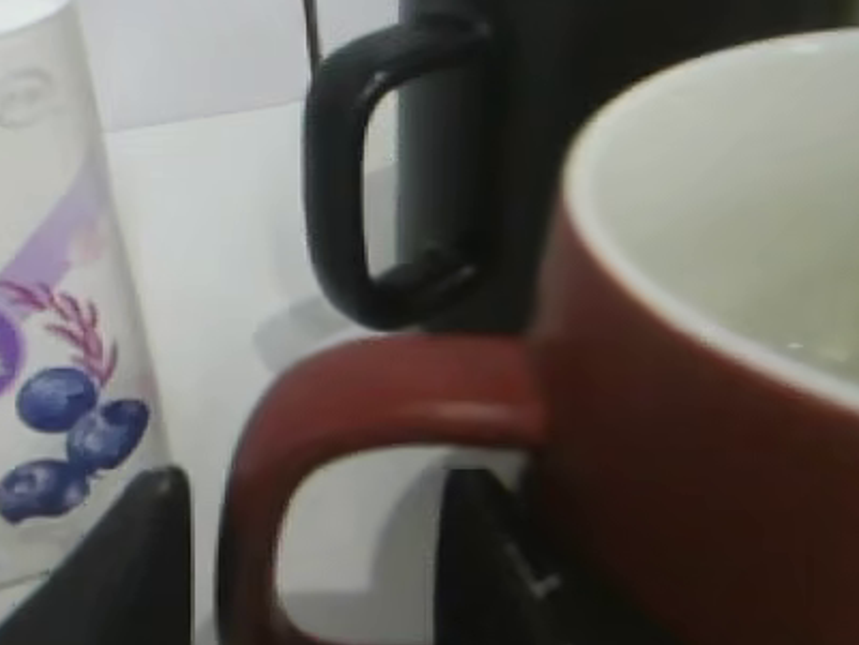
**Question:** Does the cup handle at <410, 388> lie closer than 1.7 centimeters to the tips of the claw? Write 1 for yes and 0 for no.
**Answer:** 0

